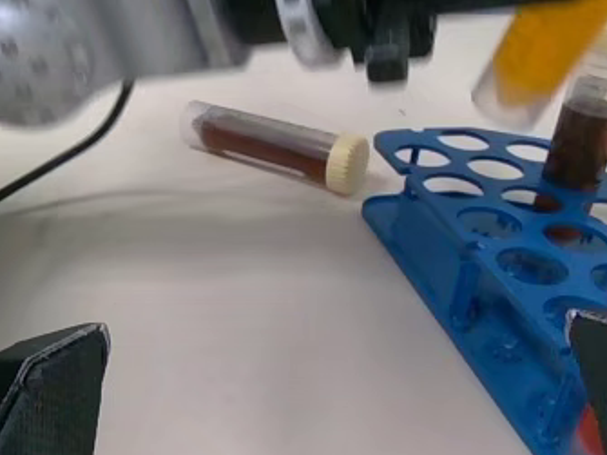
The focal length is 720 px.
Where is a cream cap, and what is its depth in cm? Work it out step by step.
Position in the image: (346, 165)
Endpoints: (347, 135), (347, 194)
Span in pixels = 194 - 135 = 59 px
Actual span: about 3.2 cm
Distance = focal length * actual span / span in pixels = 720 * 3.2 / 59 = 39.1 cm
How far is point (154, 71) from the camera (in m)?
0.263
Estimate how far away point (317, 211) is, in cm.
39.1
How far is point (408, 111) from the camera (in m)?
0.519
